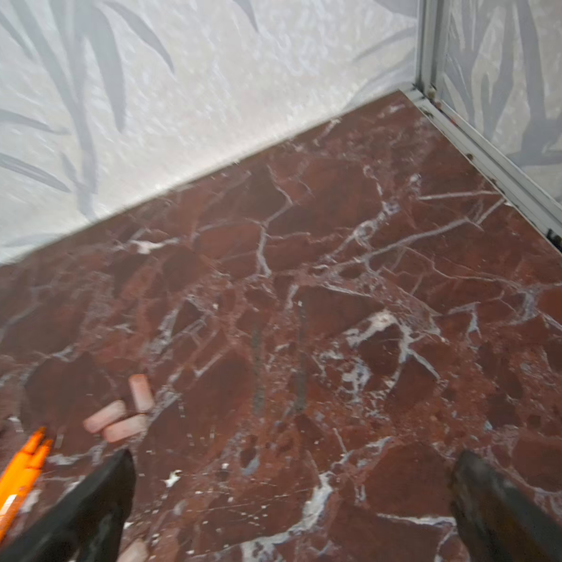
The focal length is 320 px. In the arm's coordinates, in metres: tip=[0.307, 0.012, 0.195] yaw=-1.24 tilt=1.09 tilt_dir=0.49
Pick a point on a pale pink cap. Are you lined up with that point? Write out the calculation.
Pale pink cap: at (112, 412)
Going straight down, the gripper lands at: (355, 495)
Error right in the image: about -0.237 m
Error up in the image: about 0.071 m
Image right, in the arm's axes = (cos(yaw), sin(yaw)) = (cos(-1.24), sin(-1.24)) = (0.325, -0.946)
Image up, in the arm's axes = (-sin(yaw), cos(yaw)) = (0.946, 0.325)
Move = error right * image right + error up * image up = -0.237 * (0.325, -0.946) + 0.071 * (0.946, 0.325) = (-0.010, 0.247) m
Goal = tip + move = (0.307, 0.012) + (-0.010, 0.247) = (0.297, 0.259) m
Length of the move = sqrt((-0.010)^2 + 0.247^2) = 0.247 m
Lined up (within 0.02 m)? 0.247 >= 0.02, so no
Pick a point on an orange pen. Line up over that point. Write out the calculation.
Orange pen: at (25, 457)
Going straight down, the gripper lands at: (355, 495)
Error right in the image: about -0.333 m
Error up in the image: about 0.036 m
Image right, in the arm's axes = (cos(yaw), sin(yaw)) = (cos(-1.24), sin(-1.24)) = (0.325, -0.946)
Image up, in the arm's axes = (-sin(yaw), cos(yaw)) = (0.946, 0.325)
Move = error right * image right + error up * image up = -0.333 * (0.325, -0.946) + 0.036 * (0.946, 0.325) = (-0.074, 0.327) m
Goal = tip + move = (0.307, 0.012) + (-0.074, 0.327) = (0.233, 0.339) m
Length of the move = sqrt((-0.074)^2 + 0.327^2) = 0.335 m
Lined up already (within 0.02 m)? 0.335 >= 0.02, so no
